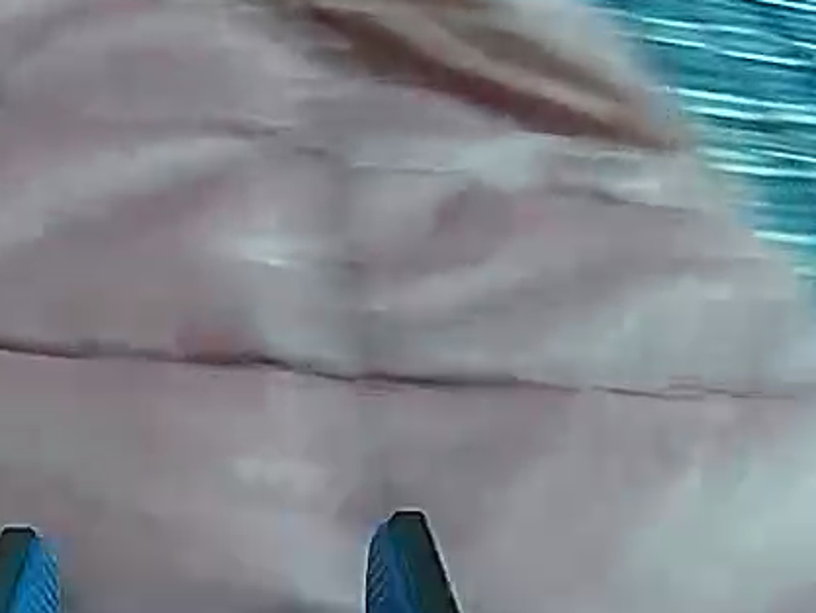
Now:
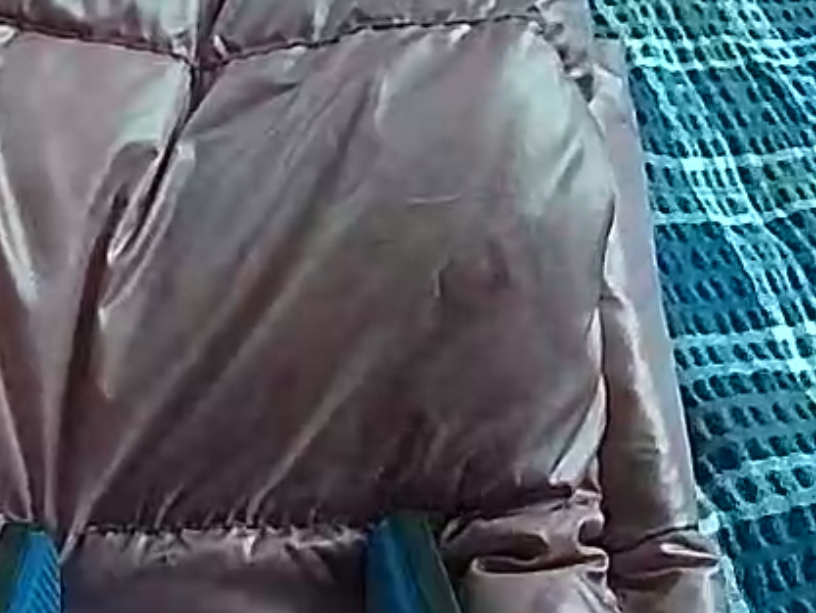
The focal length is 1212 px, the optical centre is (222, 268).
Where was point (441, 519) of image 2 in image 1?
out of view
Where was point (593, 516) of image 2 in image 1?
out of view
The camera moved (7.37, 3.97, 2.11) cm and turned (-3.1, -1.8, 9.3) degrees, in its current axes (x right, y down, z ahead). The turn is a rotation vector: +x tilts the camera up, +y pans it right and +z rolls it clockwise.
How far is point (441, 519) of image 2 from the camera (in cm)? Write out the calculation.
In image 1: out of view, so can't triangulate
Depth ≈ 11.4 cm
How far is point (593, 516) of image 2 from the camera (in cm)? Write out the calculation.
In image 1: out of view, so can't triangulate
Depth ≈ 11.4 cm
